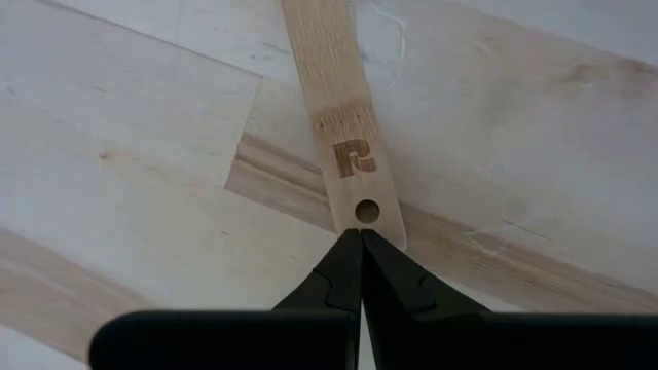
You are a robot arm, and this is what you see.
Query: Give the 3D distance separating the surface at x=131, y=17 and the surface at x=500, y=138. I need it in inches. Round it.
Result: 5 inches
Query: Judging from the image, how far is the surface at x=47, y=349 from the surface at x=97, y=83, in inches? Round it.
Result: 4 inches
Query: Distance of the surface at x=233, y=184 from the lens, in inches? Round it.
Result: 5 inches
